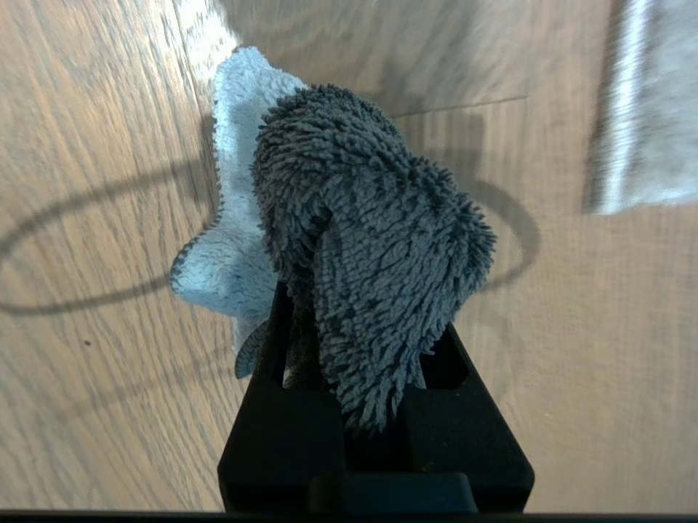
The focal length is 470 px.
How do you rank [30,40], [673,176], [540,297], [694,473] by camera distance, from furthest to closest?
[694,473] → [540,297] → [673,176] → [30,40]

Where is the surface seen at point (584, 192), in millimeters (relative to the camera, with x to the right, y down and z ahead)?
(99, -29, 211)

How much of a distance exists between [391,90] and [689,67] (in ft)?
0.352

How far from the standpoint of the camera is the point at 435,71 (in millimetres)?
178

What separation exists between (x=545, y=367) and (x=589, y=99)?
0.468 feet

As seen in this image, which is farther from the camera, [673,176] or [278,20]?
[673,176]

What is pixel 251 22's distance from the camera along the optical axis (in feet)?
0.531

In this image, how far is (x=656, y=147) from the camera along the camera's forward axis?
0.657ft

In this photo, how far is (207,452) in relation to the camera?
275 mm

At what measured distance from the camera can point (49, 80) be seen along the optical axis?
6.40 inches

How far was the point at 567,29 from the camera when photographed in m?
0.175

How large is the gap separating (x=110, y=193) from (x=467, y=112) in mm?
145

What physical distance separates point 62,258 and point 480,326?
0.655 feet

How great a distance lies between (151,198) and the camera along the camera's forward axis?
0.622ft

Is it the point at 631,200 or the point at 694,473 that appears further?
the point at 694,473

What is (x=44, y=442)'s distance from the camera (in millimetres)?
256

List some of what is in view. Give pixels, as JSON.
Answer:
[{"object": "cloth", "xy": [366, 240]}]

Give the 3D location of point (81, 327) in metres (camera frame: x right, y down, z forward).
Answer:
(-0.130, 0.032, 0.219)
